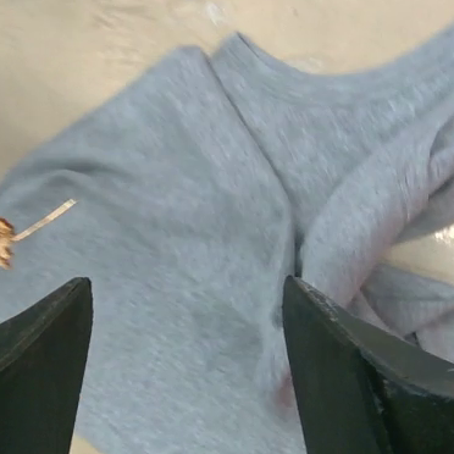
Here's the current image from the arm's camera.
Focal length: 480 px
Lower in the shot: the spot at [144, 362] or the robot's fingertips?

In the shot, the spot at [144, 362] appears lower than the robot's fingertips.

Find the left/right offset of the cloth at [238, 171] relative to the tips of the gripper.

That's 3.2 centimeters right.

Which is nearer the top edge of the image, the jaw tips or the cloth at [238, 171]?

The cloth at [238, 171] is nearer the top of the image than the jaw tips.

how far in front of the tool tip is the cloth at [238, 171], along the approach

The cloth at [238, 171] is 14.3 centimeters ahead.

